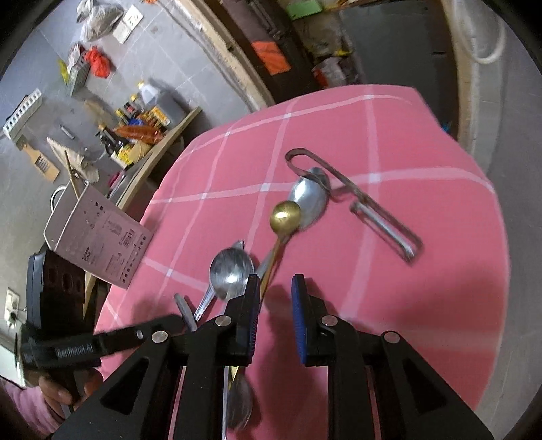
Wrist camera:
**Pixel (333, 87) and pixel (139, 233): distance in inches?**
about 57.5 inches

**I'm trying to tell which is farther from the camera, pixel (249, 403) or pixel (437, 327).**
pixel (249, 403)

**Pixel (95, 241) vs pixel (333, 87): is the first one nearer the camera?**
yes

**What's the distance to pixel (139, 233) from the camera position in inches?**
about 10.6 inches

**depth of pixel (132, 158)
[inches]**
about 27.0 inches

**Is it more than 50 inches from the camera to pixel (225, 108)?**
no

